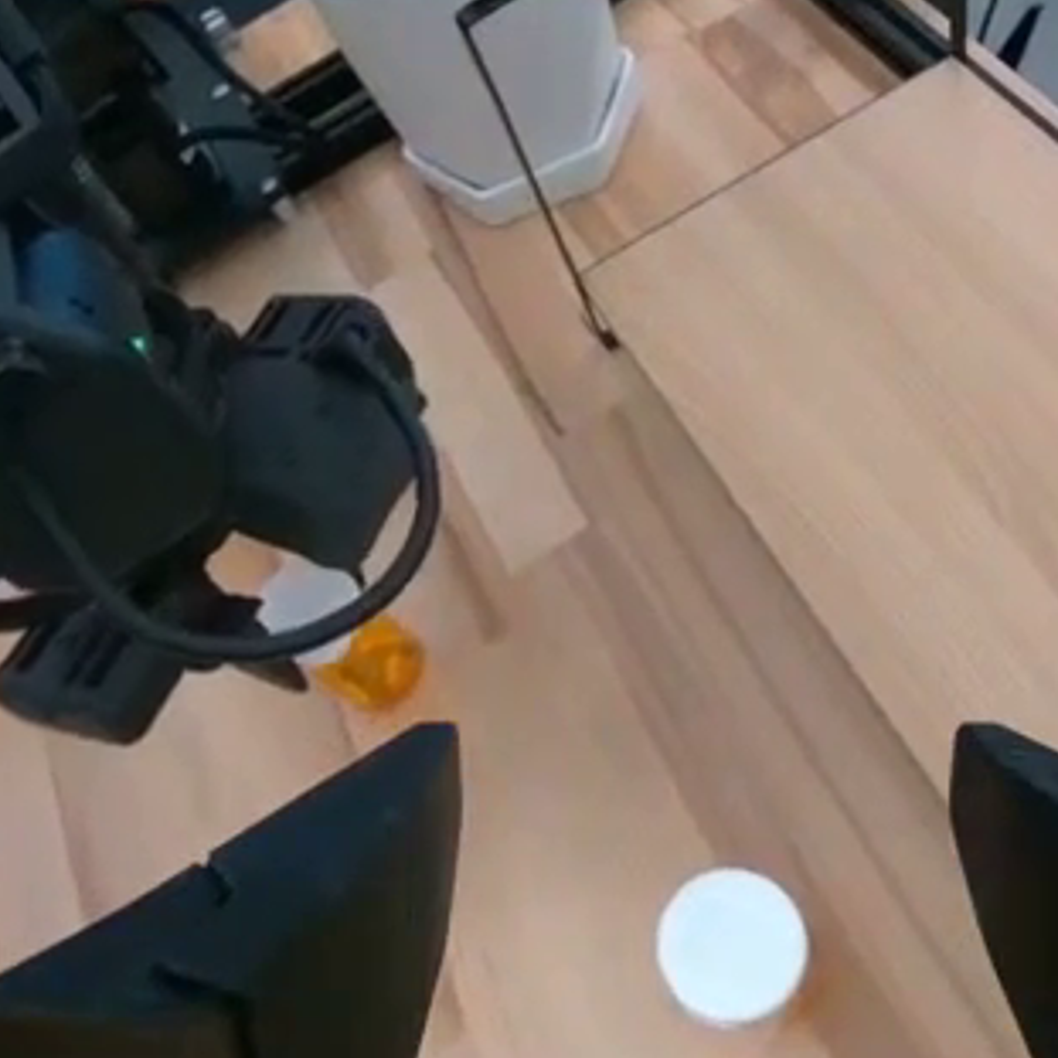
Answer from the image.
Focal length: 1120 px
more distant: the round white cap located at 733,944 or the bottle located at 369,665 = The bottle.
